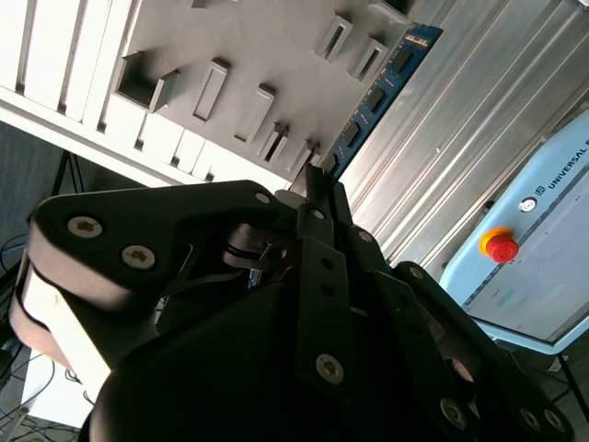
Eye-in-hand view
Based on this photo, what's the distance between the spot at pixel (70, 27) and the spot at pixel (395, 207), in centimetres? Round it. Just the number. 36
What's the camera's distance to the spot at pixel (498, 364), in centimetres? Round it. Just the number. 9
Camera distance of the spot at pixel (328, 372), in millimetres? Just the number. 68
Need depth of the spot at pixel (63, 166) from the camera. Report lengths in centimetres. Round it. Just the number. 105
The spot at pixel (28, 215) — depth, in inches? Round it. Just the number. 55
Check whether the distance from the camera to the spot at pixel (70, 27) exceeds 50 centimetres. no
